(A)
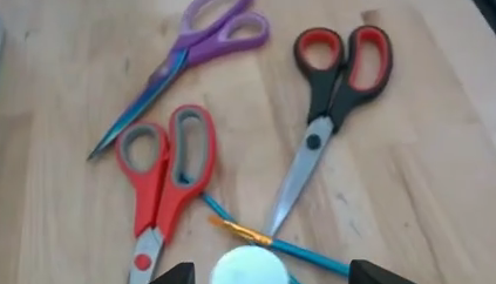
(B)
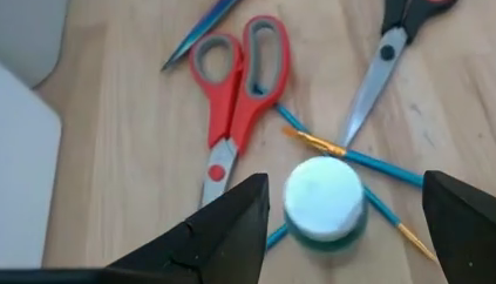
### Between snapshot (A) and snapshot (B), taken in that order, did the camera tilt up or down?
down

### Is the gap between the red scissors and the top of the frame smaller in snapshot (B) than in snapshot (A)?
yes

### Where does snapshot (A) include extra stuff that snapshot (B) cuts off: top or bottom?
top

